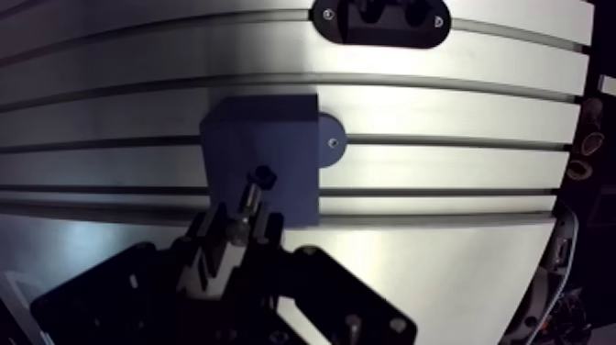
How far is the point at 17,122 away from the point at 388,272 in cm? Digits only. 42.7
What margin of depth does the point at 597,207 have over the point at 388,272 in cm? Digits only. 108.2
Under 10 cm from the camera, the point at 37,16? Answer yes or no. No.
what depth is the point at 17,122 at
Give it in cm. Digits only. 28.3
